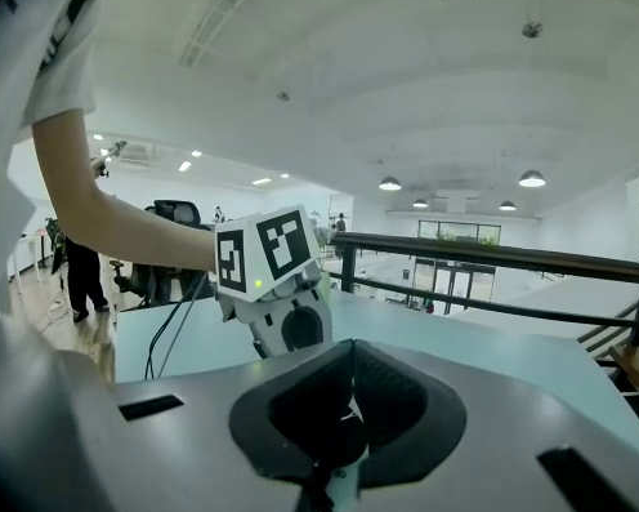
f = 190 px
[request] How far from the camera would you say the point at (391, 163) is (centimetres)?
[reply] 490.9 centimetres
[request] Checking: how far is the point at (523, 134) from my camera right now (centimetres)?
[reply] 212.2 centimetres
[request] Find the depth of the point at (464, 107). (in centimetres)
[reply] 228.0 centimetres
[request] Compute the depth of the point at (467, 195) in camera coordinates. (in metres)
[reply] 4.648 metres
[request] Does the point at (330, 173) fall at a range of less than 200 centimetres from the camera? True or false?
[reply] false
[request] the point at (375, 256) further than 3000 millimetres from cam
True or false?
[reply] true
